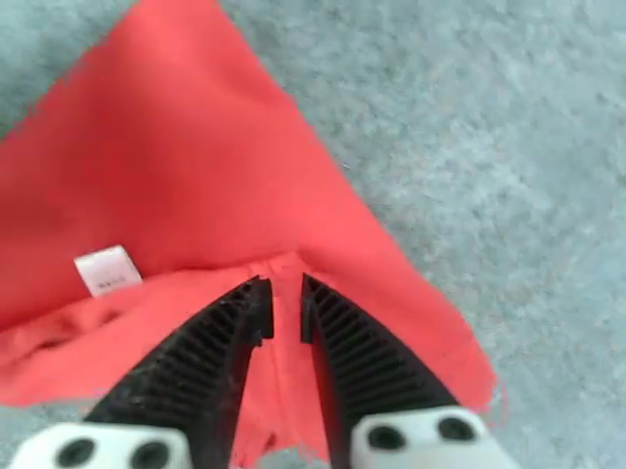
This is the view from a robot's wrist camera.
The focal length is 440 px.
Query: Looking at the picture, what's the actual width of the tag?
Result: 1.9 cm.
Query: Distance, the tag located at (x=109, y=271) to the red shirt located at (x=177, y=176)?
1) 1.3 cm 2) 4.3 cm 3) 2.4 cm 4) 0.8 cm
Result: 2
